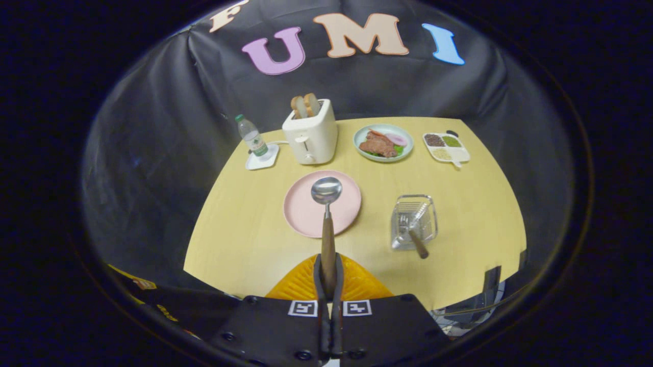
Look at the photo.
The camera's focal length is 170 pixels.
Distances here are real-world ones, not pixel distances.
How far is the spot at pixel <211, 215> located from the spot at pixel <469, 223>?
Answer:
82.2 cm
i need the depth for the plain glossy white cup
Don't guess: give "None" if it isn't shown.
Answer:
None
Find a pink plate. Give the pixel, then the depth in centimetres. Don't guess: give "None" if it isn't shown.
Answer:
<306, 213>, 43.7 cm
